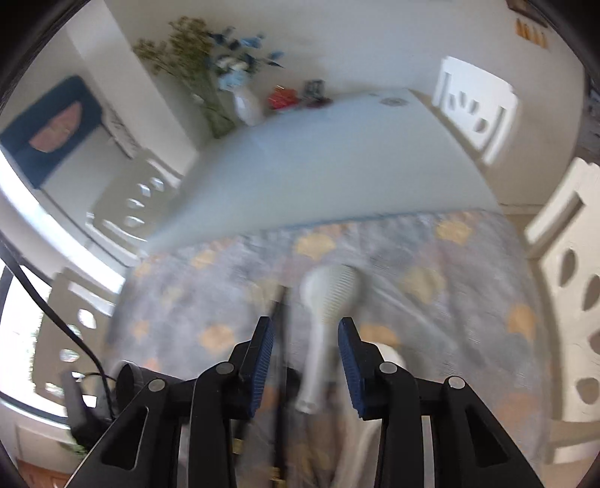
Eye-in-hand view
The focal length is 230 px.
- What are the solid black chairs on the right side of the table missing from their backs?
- The chairs are white, not black, and their backs have cut-out holes.
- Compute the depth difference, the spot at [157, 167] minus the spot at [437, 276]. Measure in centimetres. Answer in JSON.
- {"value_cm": 43.5}
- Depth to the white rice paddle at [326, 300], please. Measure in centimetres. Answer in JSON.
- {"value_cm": 26.4}
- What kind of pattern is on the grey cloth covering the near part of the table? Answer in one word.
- Floral
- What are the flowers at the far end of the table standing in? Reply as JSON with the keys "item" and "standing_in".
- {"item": "flowers", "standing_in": "vases"}
